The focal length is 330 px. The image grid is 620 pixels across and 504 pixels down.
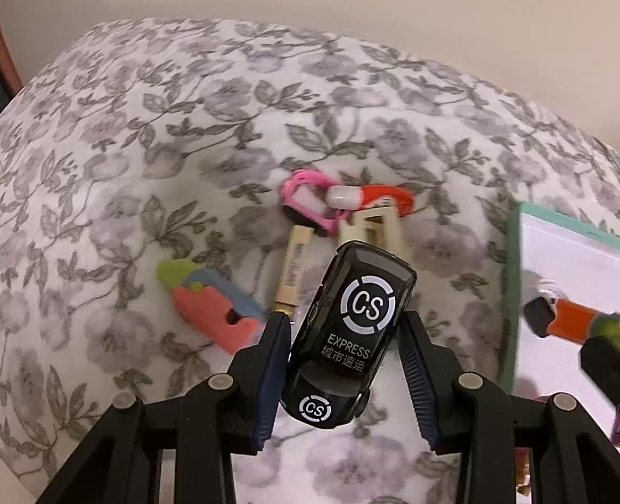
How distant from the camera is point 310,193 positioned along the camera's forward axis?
0.295m

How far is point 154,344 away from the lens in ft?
0.772

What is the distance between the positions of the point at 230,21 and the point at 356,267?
54.4 centimetres

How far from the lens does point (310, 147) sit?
0.319 meters

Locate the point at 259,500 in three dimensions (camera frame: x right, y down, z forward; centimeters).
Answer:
(-4.2, 18.1, 18.7)

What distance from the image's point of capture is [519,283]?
0.227 meters

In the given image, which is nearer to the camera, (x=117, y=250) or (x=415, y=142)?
(x=117, y=250)

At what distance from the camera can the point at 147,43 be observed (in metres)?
0.428

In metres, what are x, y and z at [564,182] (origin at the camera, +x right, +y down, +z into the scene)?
(0.314, -0.084, 0.310)

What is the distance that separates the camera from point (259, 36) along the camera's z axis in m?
0.419

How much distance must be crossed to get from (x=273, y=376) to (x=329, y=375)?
0.022 metres

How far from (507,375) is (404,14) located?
0.470m

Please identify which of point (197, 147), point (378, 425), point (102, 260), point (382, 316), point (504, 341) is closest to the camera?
point (382, 316)

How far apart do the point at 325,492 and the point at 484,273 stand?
0.740 ft

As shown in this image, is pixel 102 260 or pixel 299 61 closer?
pixel 102 260

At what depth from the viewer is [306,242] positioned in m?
0.253

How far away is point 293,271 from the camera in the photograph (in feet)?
0.796

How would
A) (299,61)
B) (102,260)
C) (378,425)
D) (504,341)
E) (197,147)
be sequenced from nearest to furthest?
(378,425)
(504,341)
(102,260)
(197,147)
(299,61)

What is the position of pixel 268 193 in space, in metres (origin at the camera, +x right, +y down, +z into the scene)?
(-0.038, -0.053, 0.295)

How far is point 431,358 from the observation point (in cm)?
8.4

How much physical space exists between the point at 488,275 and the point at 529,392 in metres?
0.114

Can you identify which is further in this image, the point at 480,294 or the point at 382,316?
the point at 480,294

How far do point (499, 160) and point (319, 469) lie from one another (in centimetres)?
35.6
